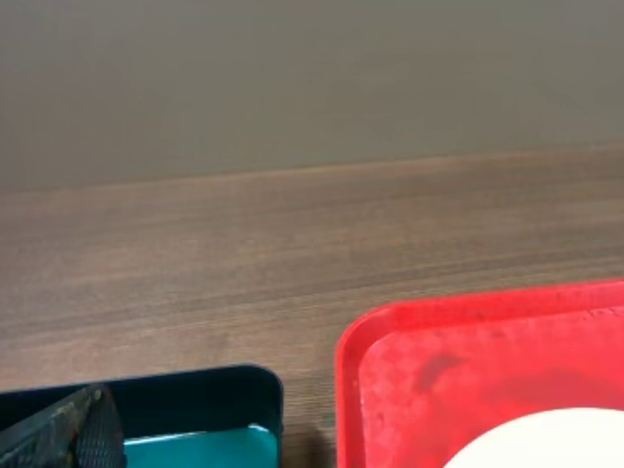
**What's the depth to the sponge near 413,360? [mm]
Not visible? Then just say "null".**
null

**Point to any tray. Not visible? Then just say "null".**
529,356

